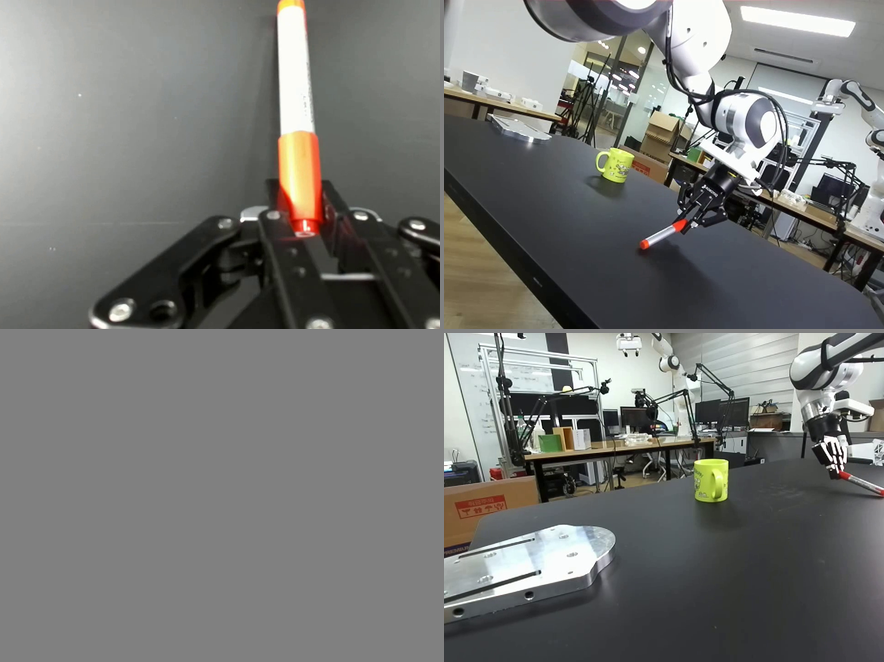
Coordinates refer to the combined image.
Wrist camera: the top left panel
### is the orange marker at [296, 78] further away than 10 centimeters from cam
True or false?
true

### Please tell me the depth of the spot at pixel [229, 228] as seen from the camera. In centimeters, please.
11.8 centimeters from the camera.

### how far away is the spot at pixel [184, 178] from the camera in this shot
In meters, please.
The spot at pixel [184, 178] sits about 0.187 meters away.

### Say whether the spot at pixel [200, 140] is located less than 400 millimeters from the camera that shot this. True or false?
true

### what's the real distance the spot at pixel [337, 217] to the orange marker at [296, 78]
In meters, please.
Roughly 0.080 meters.

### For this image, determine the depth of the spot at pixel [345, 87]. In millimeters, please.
It's 206 millimeters away.

